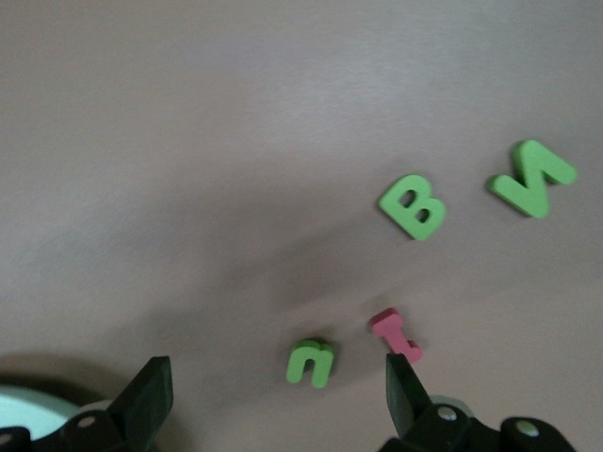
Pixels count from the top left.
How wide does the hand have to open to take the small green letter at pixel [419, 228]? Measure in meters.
I'd say 0.023 m.
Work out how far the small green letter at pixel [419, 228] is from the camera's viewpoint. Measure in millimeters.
It's about 187 mm away.
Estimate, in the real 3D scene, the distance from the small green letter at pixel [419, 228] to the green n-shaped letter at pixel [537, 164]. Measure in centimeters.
They're about 6.5 cm apart.
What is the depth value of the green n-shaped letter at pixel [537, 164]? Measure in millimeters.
Close to 179 mm.
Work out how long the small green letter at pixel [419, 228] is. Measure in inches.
I'd guess 1.3 in.
